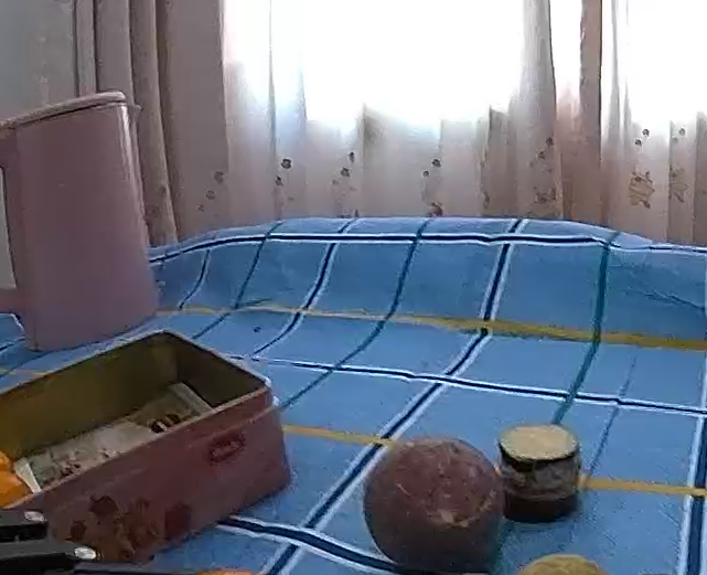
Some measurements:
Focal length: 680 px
The nearer to the camera, of the point at (131, 293) and the point at (463, 290), is the point at (463, 290).
Behind the point at (206, 365), at a greater camera distance, sits the point at (164, 235), by 841 mm.
The depth of the point at (168, 35) is 1158 mm.
Comparing the point at (688, 323) and the point at (119, 128), the more distant object is the point at (119, 128).
